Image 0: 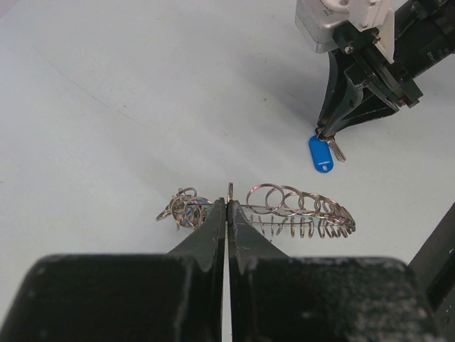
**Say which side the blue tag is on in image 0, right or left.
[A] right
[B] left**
A

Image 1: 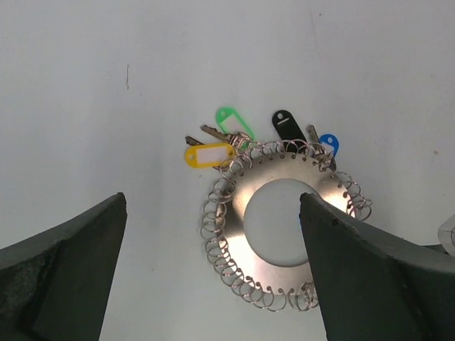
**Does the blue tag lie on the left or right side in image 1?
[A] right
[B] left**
A

